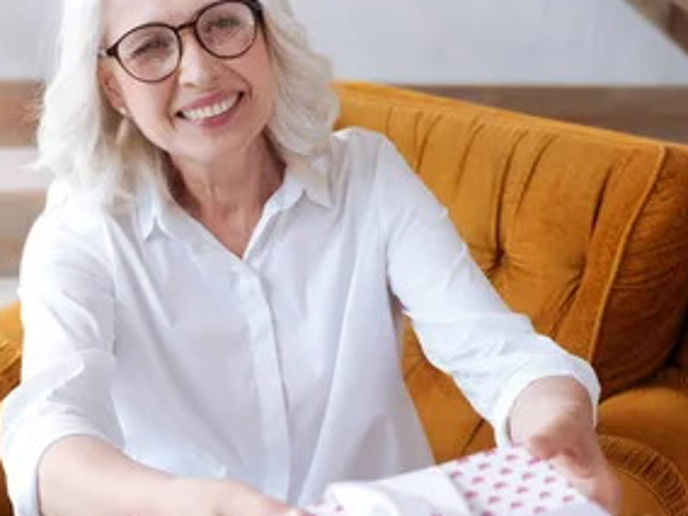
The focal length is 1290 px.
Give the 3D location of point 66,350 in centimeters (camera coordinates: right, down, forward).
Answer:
(-29, 10, 138)

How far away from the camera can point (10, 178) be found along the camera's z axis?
11.5ft

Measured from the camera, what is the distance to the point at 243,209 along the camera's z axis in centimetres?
154

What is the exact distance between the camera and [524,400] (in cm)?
137

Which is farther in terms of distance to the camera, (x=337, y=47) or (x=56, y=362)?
(x=337, y=47)

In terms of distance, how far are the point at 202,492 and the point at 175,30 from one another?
562 mm

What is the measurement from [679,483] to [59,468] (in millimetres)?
733

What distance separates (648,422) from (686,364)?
7.6 inches

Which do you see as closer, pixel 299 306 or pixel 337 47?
pixel 299 306

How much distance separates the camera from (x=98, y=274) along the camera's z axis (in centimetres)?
147

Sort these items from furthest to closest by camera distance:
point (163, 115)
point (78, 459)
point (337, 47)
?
point (337, 47)
point (163, 115)
point (78, 459)

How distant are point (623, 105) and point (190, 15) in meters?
2.93

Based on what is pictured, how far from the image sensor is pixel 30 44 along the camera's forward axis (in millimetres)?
3822

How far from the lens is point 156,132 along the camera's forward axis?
58.5 inches

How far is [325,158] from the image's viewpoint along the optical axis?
1561 mm

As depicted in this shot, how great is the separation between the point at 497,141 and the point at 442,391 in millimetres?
374

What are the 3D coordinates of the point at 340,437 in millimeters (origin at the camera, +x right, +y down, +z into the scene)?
(-4, 206, 1489)

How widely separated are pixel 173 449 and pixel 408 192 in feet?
1.33

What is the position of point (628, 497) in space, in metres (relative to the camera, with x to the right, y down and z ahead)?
(0.32, 0.27, 1.44)

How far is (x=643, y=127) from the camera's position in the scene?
4181 mm

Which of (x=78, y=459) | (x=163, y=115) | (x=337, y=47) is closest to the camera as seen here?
(x=78, y=459)

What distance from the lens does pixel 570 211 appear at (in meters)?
1.78

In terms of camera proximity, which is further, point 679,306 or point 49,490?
point 679,306
